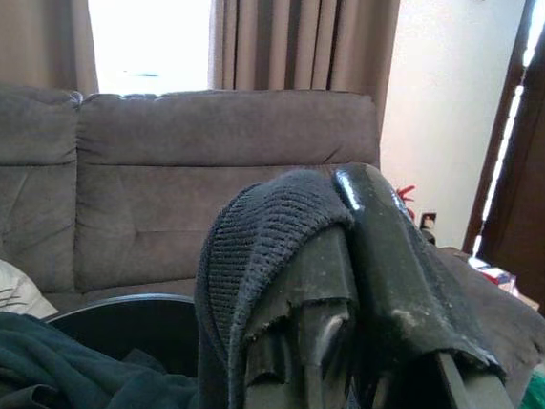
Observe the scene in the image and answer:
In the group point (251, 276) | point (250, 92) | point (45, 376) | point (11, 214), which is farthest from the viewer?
point (250, 92)

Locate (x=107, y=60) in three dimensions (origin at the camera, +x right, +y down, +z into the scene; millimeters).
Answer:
(-526, -459, 1224)

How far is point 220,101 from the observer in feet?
3.392

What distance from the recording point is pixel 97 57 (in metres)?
1.212

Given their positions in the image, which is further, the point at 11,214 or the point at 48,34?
the point at 48,34

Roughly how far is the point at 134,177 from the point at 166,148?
0.108m

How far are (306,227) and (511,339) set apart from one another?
2.716 ft

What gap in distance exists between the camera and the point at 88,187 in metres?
0.944

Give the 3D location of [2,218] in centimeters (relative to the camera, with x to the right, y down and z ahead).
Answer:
(-61.5, 3.1, 87.4)

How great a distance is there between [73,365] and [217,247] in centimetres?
25.8

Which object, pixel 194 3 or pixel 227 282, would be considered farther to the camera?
pixel 194 3

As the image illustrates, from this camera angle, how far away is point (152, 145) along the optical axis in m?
0.972

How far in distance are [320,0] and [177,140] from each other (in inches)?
25.74

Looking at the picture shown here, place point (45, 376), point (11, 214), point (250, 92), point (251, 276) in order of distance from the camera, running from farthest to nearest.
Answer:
point (250, 92)
point (11, 214)
point (45, 376)
point (251, 276)

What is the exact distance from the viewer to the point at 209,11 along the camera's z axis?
1195 mm

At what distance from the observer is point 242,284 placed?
0.209ft

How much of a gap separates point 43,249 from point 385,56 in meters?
1.140

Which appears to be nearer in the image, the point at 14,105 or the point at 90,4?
the point at 14,105

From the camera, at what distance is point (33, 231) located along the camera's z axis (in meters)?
0.893

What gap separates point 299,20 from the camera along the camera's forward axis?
1.207m

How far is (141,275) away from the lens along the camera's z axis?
94.2cm

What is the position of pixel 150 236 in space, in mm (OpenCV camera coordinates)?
(-298, 78, 945)

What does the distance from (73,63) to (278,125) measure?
0.683 metres
